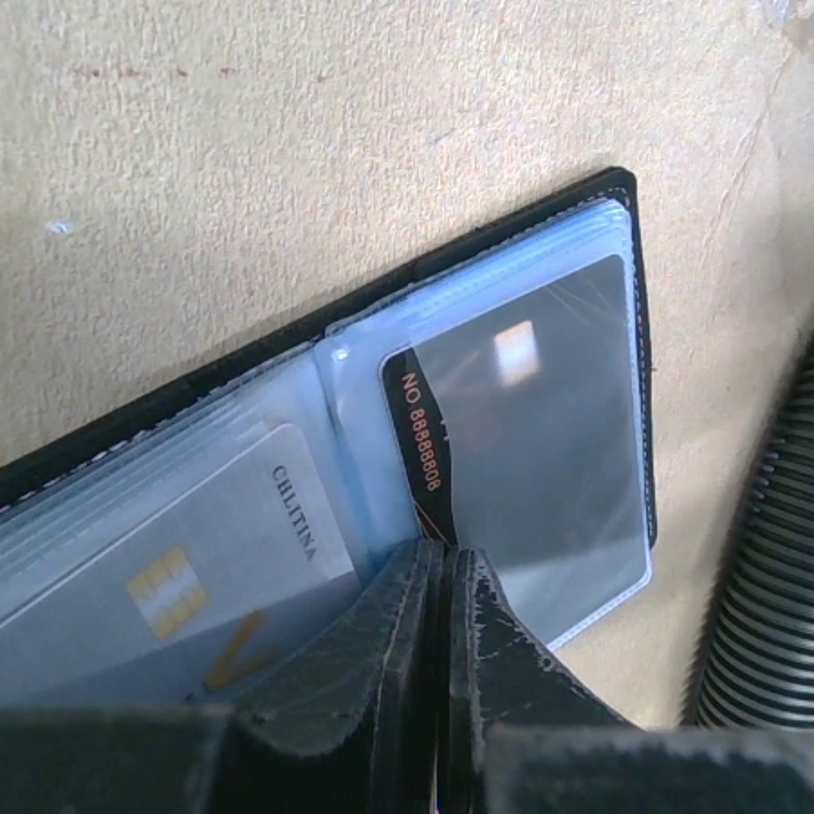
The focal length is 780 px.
Should the TCP slide left or right to align with the card holder located at x=125, y=573? left
Check the distance from my fingertips to the grey credit card located at x=199, y=585. roughly 5.2 cm
